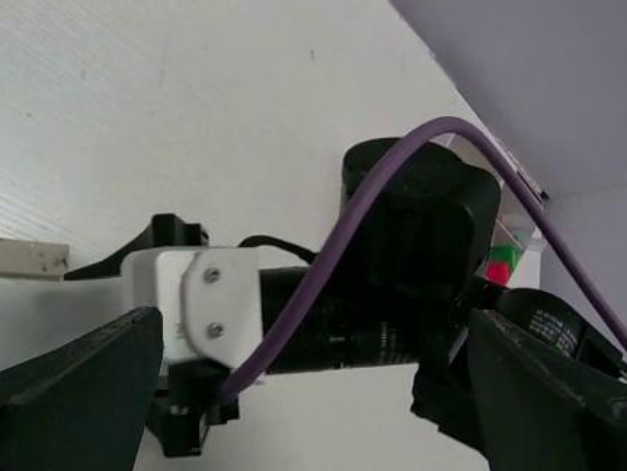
point (463,263) depth (from camera):
247 mm
dist point (463,263) to point (508,329):
127 mm
range point (410,228) to point (573,423):
172 mm
